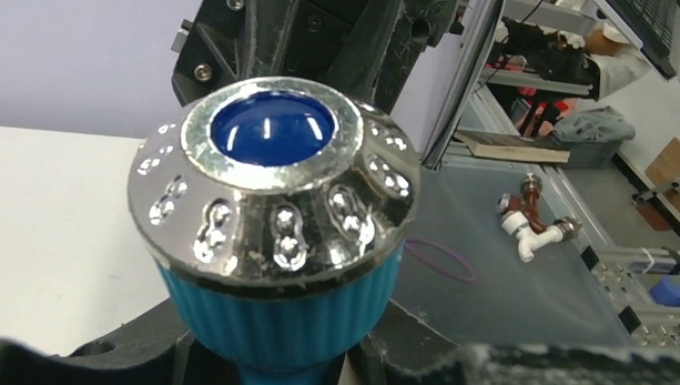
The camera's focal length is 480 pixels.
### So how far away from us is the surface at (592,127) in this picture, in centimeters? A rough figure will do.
258cm

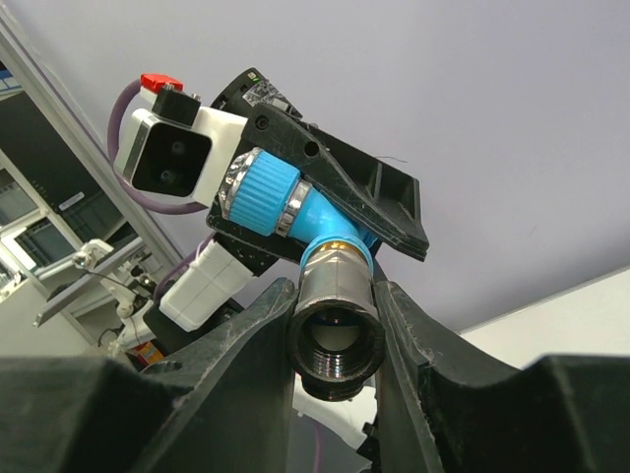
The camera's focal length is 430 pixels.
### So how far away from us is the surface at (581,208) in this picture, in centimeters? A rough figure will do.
69cm

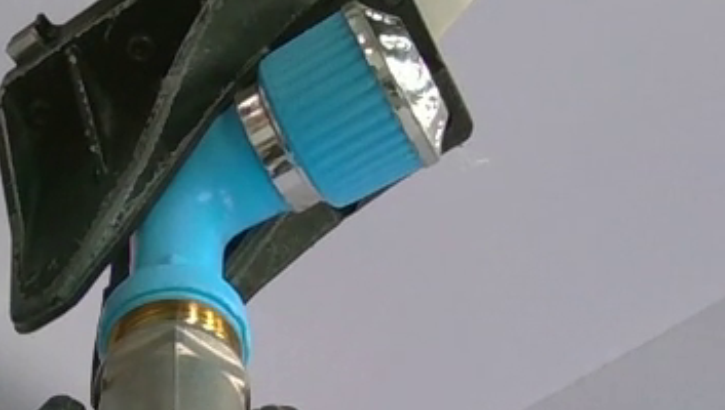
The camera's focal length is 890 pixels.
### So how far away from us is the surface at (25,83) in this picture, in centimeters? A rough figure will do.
22cm

